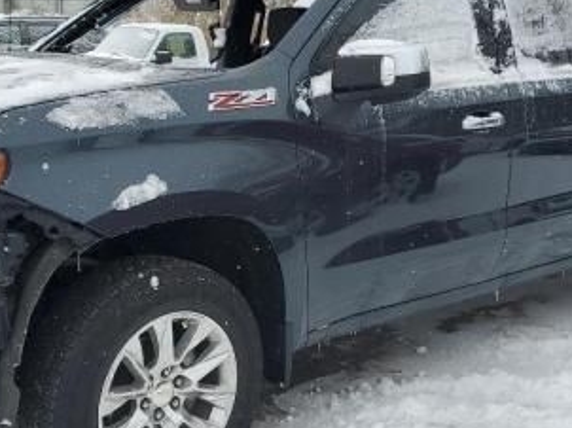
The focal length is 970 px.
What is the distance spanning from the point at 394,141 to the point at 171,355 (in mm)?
1160

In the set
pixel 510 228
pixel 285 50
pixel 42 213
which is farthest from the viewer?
pixel 510 228

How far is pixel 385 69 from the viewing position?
10.6ft

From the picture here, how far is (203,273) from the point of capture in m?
3.13

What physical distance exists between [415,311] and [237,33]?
5.09 ft

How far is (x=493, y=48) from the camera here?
4019 mm

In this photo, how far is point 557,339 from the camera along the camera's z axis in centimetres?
473

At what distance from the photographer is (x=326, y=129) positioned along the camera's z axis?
11.1 ft

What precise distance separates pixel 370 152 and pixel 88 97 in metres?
1.10

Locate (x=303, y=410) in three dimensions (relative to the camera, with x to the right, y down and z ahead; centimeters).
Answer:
(7, 80, 394)

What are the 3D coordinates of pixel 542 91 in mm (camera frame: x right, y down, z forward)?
(1080, -513, 4148)

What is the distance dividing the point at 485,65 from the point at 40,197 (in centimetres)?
203

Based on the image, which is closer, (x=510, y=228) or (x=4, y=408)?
(x=4, y=408)

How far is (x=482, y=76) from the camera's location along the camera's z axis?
12.9 ft

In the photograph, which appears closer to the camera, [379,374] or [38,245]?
[38,245]

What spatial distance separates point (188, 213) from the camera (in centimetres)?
302

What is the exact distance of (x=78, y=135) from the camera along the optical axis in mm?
2789

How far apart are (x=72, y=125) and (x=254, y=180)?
0.66 m

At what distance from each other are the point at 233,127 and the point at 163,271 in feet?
1.71

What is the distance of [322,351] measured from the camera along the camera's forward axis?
4.67m

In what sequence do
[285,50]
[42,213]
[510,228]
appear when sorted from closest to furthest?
1. [42,213]
2. [285,50]
3. [510,228]

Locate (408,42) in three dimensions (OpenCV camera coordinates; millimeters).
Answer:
(452, -635, 3640)

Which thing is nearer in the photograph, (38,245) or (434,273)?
(38,245)
